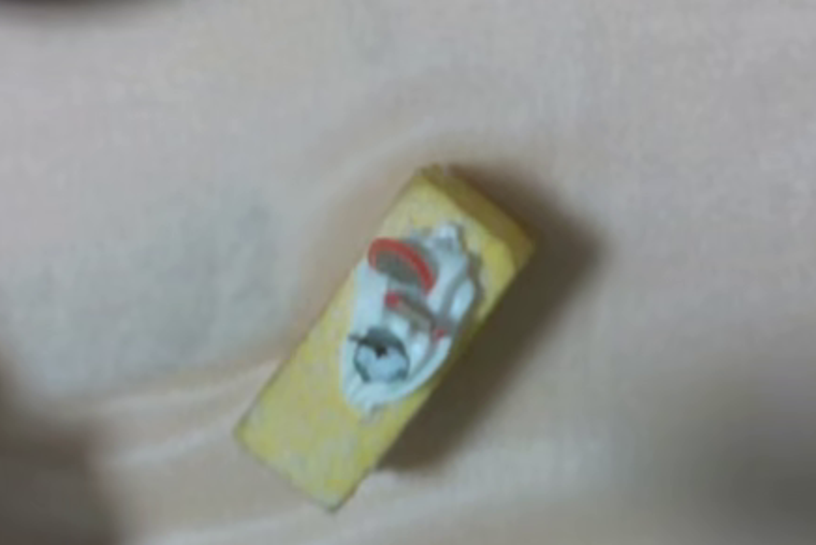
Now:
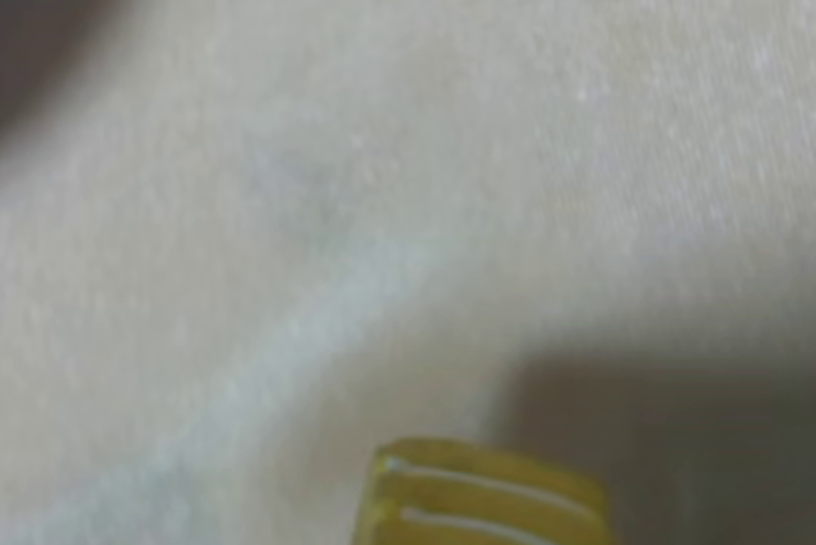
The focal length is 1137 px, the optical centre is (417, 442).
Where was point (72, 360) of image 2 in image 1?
[202, 109]
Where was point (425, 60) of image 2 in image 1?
out of view
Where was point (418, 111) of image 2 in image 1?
out of view
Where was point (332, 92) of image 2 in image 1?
out of view
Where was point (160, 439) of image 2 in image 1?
[249, 176]
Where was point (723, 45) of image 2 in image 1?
out of view
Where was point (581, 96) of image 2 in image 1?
out of view
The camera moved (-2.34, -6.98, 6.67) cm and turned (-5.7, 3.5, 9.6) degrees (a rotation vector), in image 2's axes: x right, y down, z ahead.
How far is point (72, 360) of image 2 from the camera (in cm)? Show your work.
In image 1: (202, 109)
Lens distortion: small
With the camera's turn undone = (202, 109) rotated by (5.7, -3.5, -9.6) degrees = (56, 26)
Parallax in y = 26 − 360 = -334 px
Pixels from centre = 26 − 442 = -416 px
Depth = (focal length × move down − pixels from centre × move ahead) ÷ parallax = (1137 × (-6.98) − (-416) × 6.67) ÷ (-334) = (-7936.26 − (-2774.72)) ÷ (-334) = -5161.54 ÷ (-334) = 15.5 cm
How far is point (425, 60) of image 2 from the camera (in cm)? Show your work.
In image 1: out of view, so can't triangulate
Estimated depth ≈ 13.9 cm
